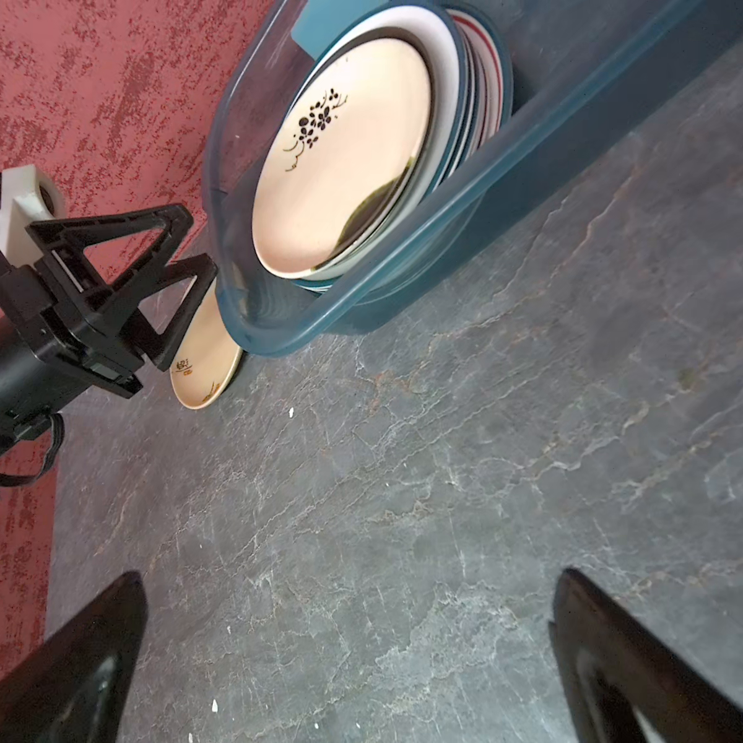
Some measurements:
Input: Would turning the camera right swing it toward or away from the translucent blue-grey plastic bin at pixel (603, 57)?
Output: Toward.
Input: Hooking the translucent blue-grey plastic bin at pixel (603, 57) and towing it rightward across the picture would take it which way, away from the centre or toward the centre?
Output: Away from the centre.
